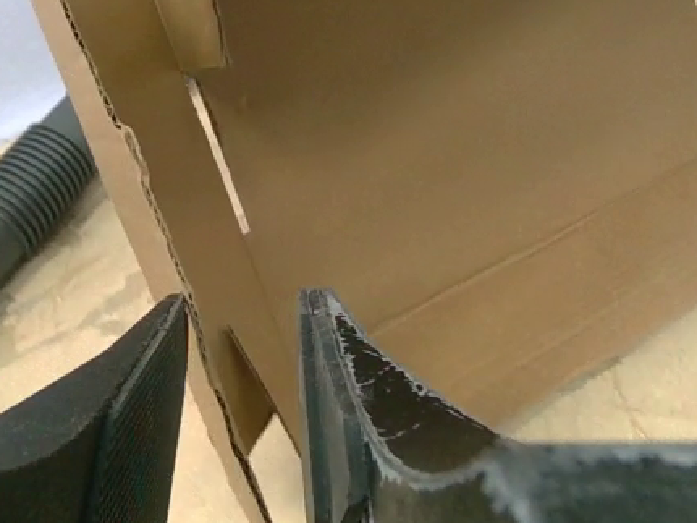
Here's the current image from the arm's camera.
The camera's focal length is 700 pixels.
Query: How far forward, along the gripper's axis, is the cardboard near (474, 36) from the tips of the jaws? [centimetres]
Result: Approx. 15.8 centimetres.
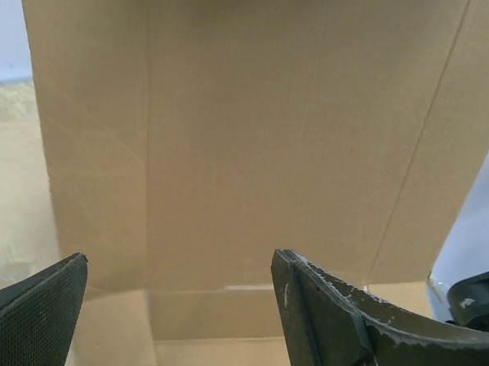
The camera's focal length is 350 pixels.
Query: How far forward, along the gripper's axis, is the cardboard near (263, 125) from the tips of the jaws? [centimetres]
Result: Approx. 9.5 centimetres.
